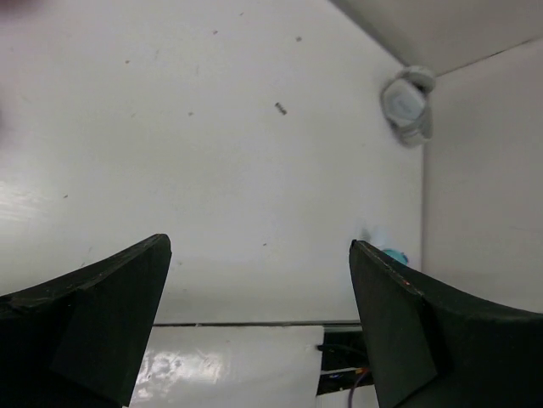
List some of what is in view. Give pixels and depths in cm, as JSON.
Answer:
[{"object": "grey headphones", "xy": [407, 105], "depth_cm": 80.9}]

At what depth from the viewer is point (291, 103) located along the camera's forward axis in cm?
64.6

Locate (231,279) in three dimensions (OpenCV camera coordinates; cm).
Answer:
(-6.4, 11.4, 52.8)

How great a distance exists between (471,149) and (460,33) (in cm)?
30.0

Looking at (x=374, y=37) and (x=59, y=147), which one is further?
(x=374, y=37)

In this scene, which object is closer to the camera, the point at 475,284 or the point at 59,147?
the point at 59,147

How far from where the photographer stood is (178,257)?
47.6 centimetres

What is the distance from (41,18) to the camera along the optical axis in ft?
1.28

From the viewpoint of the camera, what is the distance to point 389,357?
101 mm

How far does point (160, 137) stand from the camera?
0.47 metres

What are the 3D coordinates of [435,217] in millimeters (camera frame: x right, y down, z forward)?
(460, 28, 930)

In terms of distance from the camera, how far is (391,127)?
0.88m

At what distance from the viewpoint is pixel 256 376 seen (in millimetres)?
536

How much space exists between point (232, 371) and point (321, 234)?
0.995 ft

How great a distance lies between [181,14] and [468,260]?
0.84 m

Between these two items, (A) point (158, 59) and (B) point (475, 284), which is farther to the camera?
(B) point (475, 284)

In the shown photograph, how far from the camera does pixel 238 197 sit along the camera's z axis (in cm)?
55.0

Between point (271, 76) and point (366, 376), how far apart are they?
65.5cm
